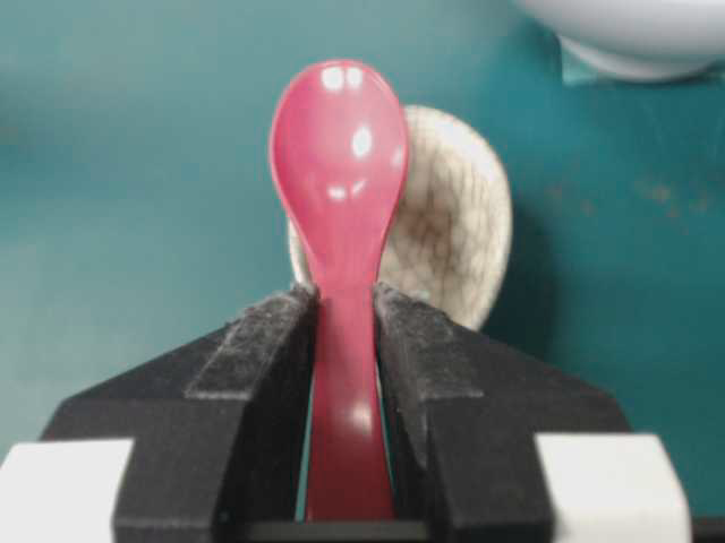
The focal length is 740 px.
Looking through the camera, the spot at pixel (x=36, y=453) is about 3.0 inches away.
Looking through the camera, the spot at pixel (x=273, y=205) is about 10.0 inches away.
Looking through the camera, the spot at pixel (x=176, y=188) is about 10.3 inches away.
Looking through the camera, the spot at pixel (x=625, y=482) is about 2.9 inches away.
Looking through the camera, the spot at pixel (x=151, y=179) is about 10.4 inches away.
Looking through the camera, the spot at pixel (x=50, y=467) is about 3.0 inches away.
